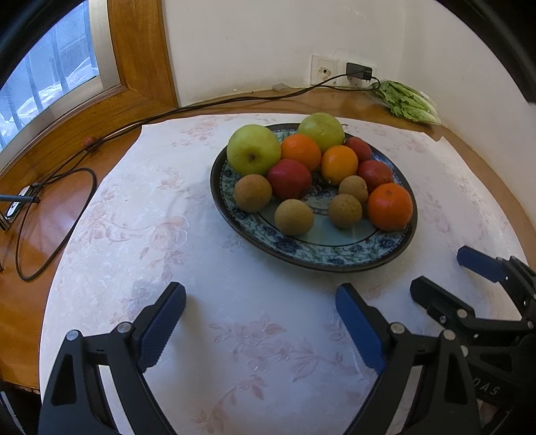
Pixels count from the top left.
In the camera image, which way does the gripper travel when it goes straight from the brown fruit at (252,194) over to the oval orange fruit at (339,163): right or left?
right
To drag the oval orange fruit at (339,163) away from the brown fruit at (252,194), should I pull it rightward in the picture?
yes
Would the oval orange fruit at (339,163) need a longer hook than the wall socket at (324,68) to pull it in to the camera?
no
